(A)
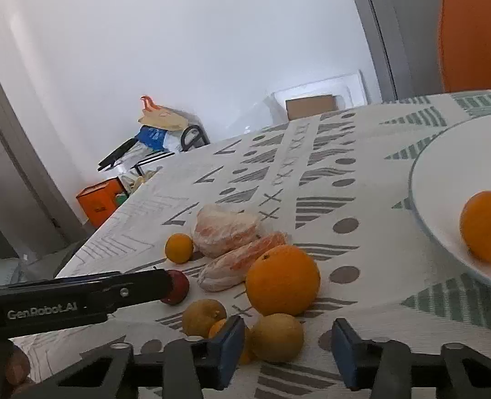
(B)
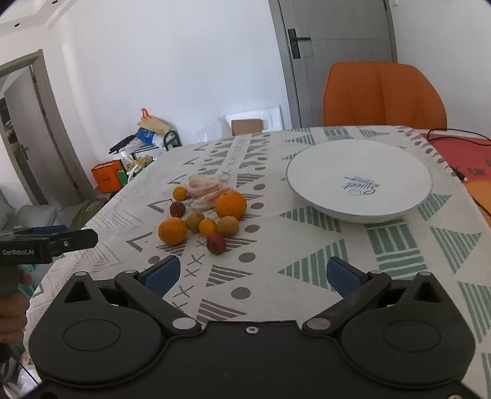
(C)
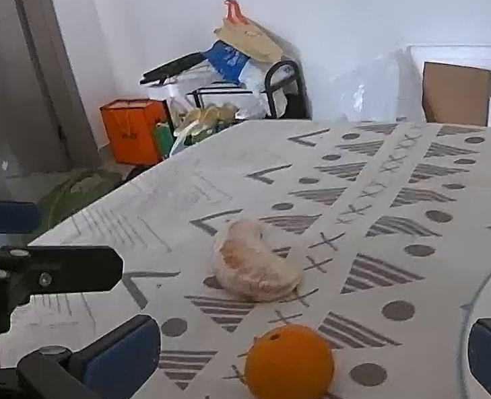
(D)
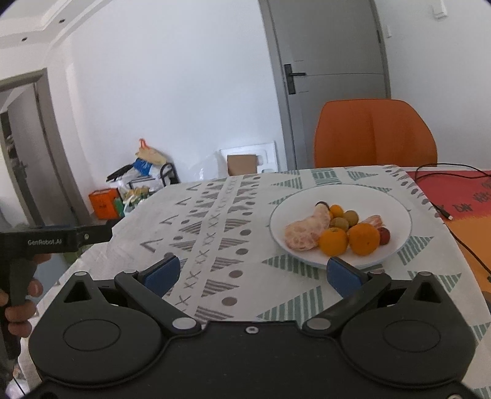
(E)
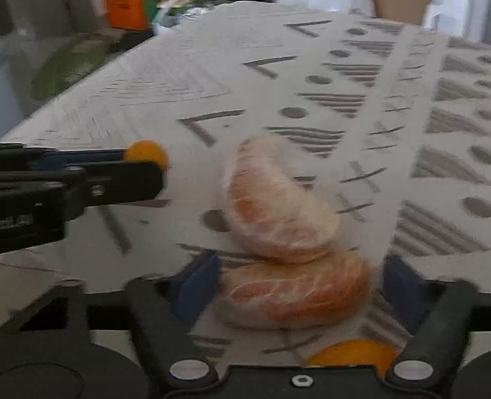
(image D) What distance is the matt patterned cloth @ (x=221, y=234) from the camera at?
38.3cm
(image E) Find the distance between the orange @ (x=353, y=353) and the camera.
11.3cm
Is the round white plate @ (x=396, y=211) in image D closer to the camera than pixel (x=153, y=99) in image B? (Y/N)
Y
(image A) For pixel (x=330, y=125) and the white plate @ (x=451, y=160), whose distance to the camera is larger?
pixel (x=330, y=125)
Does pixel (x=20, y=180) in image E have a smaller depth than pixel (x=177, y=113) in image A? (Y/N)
Y
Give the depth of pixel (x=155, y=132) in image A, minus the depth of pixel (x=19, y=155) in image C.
-118.2cm
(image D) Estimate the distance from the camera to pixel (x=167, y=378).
3.6cm
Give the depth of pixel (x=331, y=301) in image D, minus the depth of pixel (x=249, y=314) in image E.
7.8cm
